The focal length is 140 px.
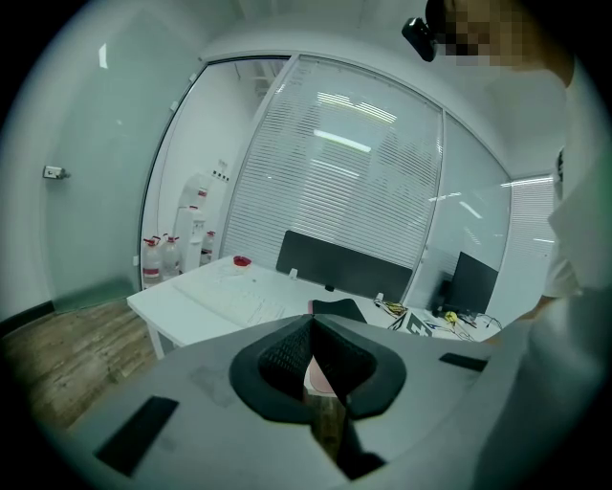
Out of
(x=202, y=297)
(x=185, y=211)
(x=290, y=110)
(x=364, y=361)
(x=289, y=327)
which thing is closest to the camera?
(x=364, y=361)

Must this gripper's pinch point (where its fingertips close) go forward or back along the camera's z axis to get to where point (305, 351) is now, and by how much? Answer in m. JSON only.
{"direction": "back", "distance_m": 0.019}

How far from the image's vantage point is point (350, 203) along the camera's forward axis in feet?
2.48

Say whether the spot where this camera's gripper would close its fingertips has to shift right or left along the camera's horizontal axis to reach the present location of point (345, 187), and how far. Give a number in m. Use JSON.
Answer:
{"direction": "right", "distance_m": 0.200}

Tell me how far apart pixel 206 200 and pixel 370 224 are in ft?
6.69

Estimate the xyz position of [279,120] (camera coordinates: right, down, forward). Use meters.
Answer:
(-0.166, -0.741, 0.696)

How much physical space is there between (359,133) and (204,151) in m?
1.84

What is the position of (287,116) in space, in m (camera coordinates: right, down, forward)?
(-0.121, -0.768, 0.693)

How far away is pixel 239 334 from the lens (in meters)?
0.07

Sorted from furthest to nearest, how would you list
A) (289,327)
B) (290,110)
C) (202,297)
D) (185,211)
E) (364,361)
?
(185,211)
(290,110)
(202,297)
(289,327)
(364,361)

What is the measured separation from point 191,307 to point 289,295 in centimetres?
36.5

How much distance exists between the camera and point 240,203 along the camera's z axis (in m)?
0.76

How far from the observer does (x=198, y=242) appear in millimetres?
1633

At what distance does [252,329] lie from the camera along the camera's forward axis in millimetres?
80

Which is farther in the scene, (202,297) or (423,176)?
(423,176)

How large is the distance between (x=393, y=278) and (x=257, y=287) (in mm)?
733

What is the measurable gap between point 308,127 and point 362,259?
81.6cm

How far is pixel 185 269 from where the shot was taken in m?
1.48

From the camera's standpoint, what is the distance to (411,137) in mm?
692

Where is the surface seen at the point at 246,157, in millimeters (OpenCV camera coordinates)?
(-348, -495, 714)

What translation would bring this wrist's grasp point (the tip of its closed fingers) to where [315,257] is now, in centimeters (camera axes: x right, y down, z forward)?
(3.2, 1.8, 64.4)

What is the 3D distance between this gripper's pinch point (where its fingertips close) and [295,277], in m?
0.67

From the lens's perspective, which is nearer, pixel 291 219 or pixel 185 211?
pixel 291 219

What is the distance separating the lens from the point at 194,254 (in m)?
1.60

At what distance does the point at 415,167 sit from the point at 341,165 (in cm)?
48.8

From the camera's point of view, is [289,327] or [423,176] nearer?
[289,327]

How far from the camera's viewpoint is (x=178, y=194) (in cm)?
129.1
